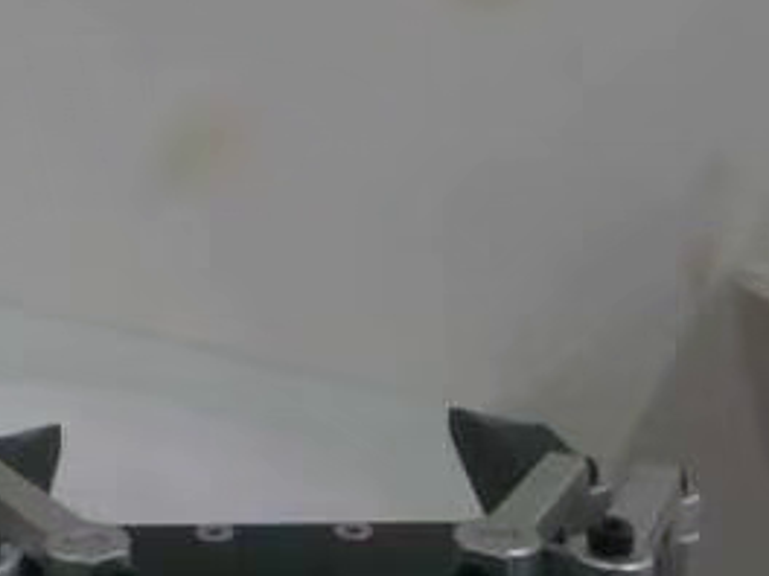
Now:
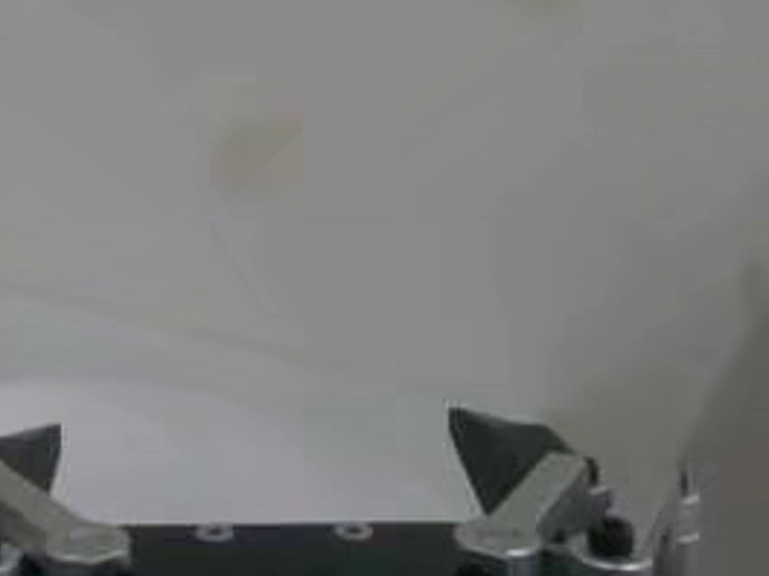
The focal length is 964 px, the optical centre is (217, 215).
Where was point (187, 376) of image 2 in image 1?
[133, 378]
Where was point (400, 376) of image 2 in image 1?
[349, 375]
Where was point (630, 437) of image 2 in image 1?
[578, 431]
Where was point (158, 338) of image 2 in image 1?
[104, 341]
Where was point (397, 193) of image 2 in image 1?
[344, 190]
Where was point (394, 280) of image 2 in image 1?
[342, 278]
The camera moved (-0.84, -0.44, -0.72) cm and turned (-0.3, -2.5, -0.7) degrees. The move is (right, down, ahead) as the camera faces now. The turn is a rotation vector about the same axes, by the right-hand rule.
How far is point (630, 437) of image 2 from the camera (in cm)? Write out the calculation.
Match in image 1: (578, 431)
Lens distortion: small
With the camera's turn undone = (578, 431) rotated by (0.3, 2.5, 0.7) degrees = (624, 434)
Shift in x = 624 - 630 = -6 px, too small to triangulate
Estimated depth ≈ 71.2 cm
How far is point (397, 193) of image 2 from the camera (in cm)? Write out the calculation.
Match in image 1: (344, 190)
Lens distortion: small
With the camera's turn undone = (344, 190) rotated by (0.3, 2.5, 0.7) degrees = (387, 187)
Shift in x = 387 - 397 = -10 px
Pixels from centre = 387 - 217 = 170 px
Depth = (focal length × move right - pixels from centre × move ahead) / shift = (964 × (-0.84) - 170 × (-0.72)) / (-10) = (-809.76 - (-122.4)) / (-10) = -687.36 / (-10) = 68.7 cm
